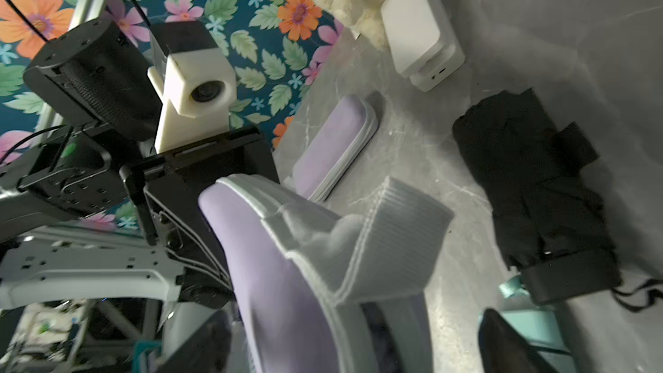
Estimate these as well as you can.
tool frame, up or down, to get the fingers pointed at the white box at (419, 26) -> up
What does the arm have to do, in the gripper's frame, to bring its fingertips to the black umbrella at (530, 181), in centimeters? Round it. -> 14 to the right / 3 down / 13 forward
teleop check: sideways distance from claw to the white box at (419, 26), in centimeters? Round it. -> 9 to the right
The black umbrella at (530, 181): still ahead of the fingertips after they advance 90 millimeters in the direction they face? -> Yes
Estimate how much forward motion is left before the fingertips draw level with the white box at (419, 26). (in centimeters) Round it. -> 33
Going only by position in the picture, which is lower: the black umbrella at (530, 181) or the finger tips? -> The finger tips
